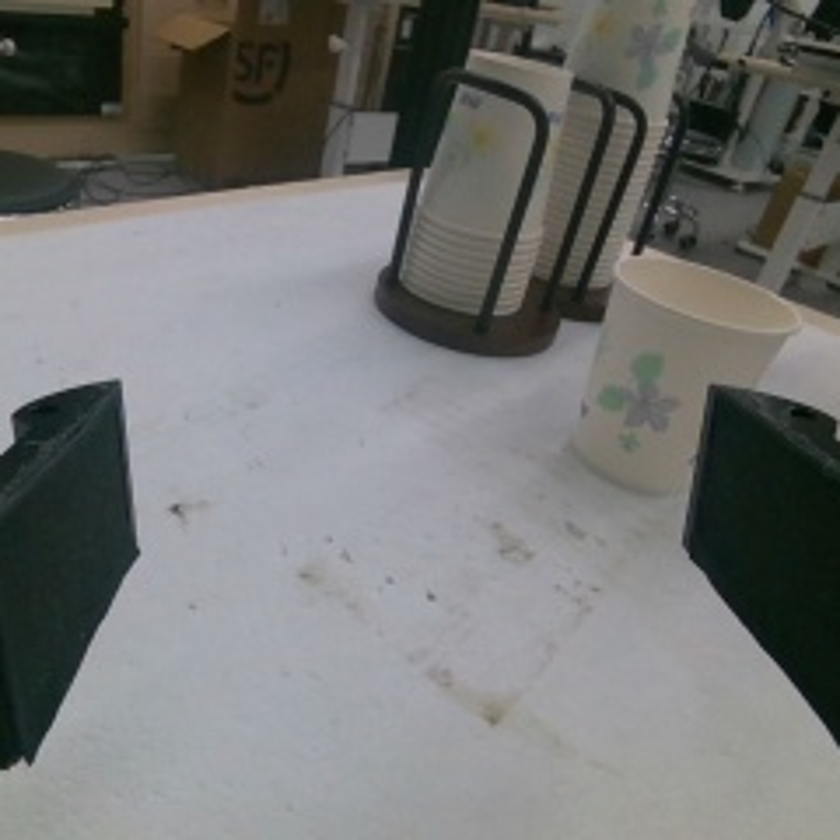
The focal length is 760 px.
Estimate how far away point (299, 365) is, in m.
0.36
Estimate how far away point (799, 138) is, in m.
3.85
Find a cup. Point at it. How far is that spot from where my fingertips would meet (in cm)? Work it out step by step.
Where the fingertips would meet: at (408, 470), depth ≈ 11.4 cm
Cup: at (694, 327), depth ≈ 27.4 cm
Ahead = object depth − fingertip depth = 27.4 − 11.4 = 16.0 cm
Right of the fingertips ≈ 11.7 cm
Down from the fingertips ≈ -4.1 cm
Distance = √(ahead² + right² + down²) = √(16.0² + 11.7² + (-4.1)²) = 20.2 cm
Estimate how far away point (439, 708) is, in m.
0.20
